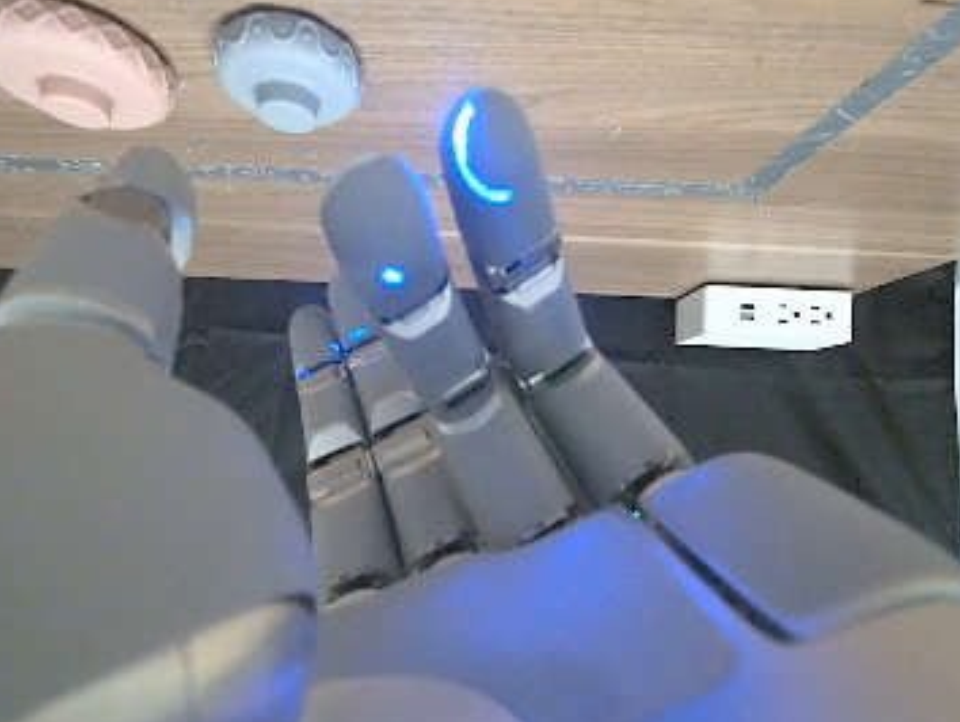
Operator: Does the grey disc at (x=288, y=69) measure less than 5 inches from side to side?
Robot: Yes
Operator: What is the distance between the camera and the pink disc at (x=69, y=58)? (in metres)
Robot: 0.237 metres
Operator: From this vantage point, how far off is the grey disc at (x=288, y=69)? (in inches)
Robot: 9.4 inches
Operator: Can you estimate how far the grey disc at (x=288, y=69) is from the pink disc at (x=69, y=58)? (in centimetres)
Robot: 8.6 centimetres
